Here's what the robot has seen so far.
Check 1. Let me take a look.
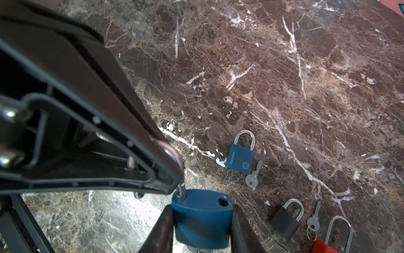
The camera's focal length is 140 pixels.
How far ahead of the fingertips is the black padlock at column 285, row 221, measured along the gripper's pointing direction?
roughly 0.059 m
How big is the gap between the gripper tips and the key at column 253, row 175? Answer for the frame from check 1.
roughly 0.149 m
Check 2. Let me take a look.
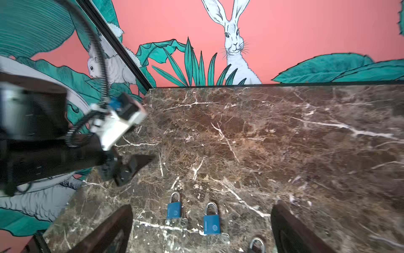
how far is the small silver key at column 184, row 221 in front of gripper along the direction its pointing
roughly 0.160 m
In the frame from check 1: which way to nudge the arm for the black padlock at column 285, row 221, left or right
right
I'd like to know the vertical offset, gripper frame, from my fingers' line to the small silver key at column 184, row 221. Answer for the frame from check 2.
0.258 m down
